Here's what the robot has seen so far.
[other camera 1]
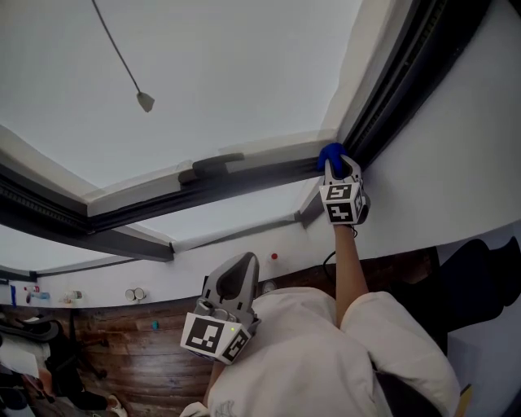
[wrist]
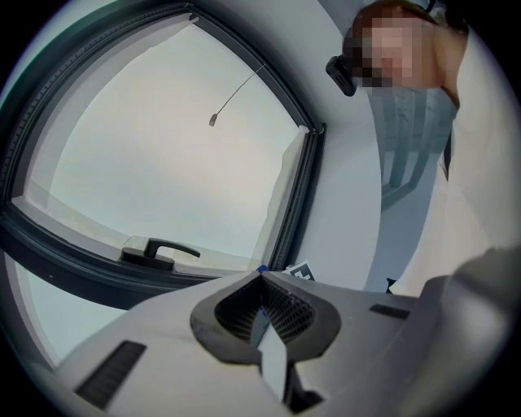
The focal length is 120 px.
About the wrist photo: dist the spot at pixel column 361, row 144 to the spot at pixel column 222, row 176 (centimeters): 59.0
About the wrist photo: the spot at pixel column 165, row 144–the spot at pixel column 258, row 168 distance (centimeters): 29.2
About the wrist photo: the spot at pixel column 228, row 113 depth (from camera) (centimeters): 31.9
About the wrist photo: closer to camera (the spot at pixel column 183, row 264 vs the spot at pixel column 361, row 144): spot at pixel column 183, row 264
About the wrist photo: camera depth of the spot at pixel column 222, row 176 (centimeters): 33.6
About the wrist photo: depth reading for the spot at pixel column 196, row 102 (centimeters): 25.0
